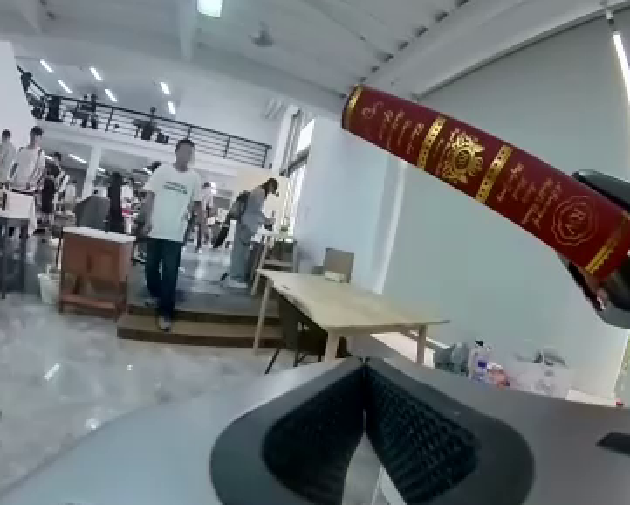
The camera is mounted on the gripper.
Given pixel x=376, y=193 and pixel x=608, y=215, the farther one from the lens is pixel x=376, y=193.
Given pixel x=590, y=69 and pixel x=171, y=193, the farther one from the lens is pixel x=171, y=193.
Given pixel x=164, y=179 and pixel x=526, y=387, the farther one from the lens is pixel x=164, y=179.
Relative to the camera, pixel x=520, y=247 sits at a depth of 46.3 in.
